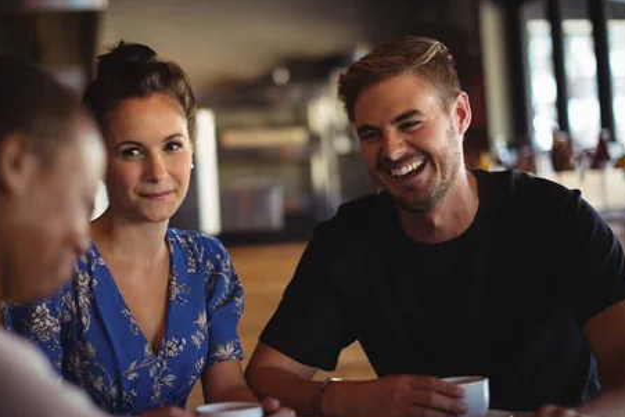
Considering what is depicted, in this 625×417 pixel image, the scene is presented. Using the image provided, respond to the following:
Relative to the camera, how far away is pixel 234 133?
702 centimetres

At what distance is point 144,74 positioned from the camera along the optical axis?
1790mm

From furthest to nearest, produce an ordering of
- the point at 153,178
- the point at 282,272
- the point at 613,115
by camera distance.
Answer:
the point at 613,115, the point at 282,272, the point at 153,178

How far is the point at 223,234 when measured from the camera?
12.7 feet

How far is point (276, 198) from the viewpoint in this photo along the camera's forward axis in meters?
7.02

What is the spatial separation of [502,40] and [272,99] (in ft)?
5.75

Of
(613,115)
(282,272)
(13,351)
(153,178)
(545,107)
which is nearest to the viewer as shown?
(13,351)

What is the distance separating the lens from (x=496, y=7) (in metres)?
7.00

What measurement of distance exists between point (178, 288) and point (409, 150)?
53cm

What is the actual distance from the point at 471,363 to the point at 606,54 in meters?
4.13

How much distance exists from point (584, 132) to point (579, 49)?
566 mm

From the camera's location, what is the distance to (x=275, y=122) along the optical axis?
23.4ft

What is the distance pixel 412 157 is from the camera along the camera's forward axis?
1.83 metres

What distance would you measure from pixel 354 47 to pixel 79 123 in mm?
6793

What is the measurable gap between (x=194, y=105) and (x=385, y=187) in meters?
0.42

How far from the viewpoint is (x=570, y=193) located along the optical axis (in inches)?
73.2

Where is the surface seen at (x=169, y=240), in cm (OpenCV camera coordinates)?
(-30, 7, 195)

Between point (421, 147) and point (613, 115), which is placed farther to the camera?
point (613, 115)

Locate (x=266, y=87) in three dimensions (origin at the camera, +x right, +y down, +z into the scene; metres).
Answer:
(-0.34, -0.91, 7.06)

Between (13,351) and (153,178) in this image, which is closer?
(13,351)

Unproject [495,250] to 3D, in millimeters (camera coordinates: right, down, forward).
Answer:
(349, 79, 1815)

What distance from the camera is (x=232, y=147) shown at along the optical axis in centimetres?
698

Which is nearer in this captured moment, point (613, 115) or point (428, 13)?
point (613, 115)
